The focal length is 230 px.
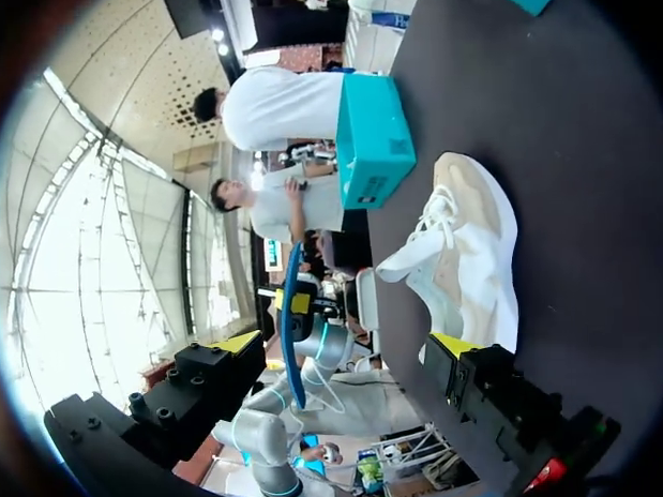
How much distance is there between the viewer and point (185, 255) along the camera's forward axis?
5.54 m

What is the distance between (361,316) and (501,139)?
4.562ft

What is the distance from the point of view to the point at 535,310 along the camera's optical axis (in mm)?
167

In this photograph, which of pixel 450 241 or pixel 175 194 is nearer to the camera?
pixel 450 241

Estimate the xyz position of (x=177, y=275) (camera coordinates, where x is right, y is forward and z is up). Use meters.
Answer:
(-4.338, 5.216, -0.727)

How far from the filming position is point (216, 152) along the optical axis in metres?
5.78

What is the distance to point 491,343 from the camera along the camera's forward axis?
0.643 ft

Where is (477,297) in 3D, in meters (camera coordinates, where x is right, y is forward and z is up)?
(0.152, 0.196, -0.051)

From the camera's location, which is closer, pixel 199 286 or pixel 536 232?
pixel 536 232

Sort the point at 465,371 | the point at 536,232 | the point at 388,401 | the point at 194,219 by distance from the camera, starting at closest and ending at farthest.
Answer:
the point at 465,371 < the point at 536,232 < the point at 388,401 < the point at 194,219

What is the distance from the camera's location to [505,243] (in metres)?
0.20

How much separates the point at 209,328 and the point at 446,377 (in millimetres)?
7476

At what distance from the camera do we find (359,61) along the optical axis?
112.13 inches

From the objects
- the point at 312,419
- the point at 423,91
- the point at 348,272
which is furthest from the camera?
the point at 348,272

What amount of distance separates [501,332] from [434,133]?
35.8 cm

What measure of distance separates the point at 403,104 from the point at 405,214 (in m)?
0.30

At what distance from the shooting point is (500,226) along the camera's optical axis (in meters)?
0.20

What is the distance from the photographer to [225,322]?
6.63 metres

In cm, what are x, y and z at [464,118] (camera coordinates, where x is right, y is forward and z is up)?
(19.8, 25.8, 20.2)

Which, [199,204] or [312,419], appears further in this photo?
[199,204]

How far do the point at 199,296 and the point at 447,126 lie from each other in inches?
281.26

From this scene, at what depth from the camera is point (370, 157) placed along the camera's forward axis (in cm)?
44.9

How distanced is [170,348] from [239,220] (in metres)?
4.67
